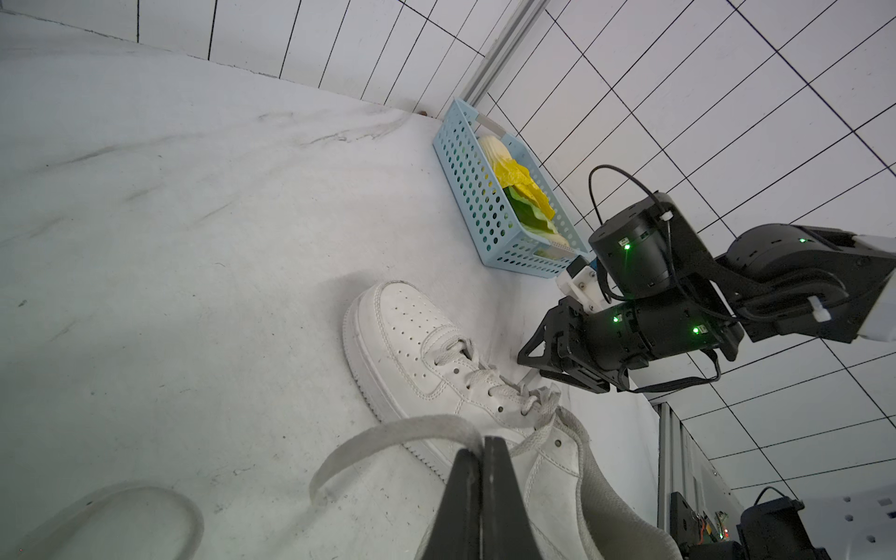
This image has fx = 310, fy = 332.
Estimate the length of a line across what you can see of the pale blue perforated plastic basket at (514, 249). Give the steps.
True span: about 30.8 cm
Edges: (447, 112), (549, 277)
Apparent span = sqrt((549 - 447)^2 + (277 - 112)^2) = 194 px
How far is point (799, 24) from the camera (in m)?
0.409
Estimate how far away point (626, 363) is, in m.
0.270
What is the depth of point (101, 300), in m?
0.173
